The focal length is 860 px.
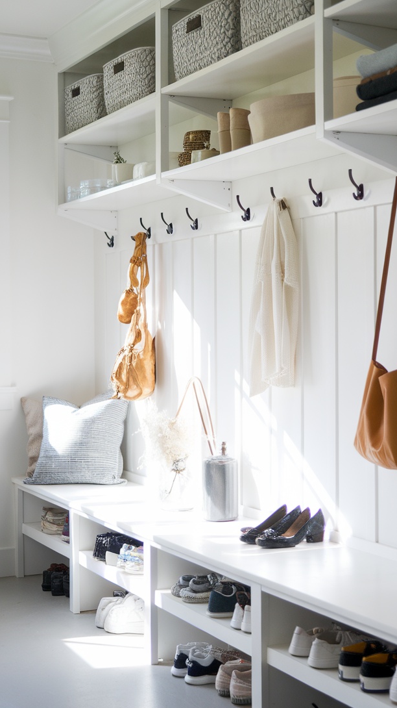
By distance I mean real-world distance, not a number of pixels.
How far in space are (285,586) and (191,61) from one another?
6.41ft

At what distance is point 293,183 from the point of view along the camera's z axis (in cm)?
323

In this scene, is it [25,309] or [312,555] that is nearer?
[312,555]

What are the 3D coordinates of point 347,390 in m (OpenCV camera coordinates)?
(0.51, 0.13, 2.97)

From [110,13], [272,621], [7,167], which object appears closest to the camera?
[272,621]

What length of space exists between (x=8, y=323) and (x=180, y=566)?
6.19 ft

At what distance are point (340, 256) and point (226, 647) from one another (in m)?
1.56

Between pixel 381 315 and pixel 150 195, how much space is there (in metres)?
1.70

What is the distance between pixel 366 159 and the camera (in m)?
2.59

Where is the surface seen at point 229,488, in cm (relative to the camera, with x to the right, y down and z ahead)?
(13, 54, 346)

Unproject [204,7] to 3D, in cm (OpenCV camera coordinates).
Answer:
(2, -126, 314)

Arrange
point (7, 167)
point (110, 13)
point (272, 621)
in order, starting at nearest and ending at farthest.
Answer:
point (272, 621)
point (110, 13)
point (7, 167)

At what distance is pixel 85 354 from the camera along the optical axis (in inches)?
193

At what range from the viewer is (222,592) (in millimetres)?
2952

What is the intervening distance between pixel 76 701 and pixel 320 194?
76.4 inches

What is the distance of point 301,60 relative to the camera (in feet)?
9.81

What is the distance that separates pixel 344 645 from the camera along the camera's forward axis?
2.45 meters

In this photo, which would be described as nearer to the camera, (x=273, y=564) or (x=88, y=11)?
(x=273, y=564)

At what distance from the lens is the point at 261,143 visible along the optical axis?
9.37 ft

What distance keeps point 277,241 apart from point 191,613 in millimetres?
1369

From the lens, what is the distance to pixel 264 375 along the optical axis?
3256 mm

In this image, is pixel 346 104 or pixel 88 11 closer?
pixel 346 104

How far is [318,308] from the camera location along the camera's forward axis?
3.10 metres
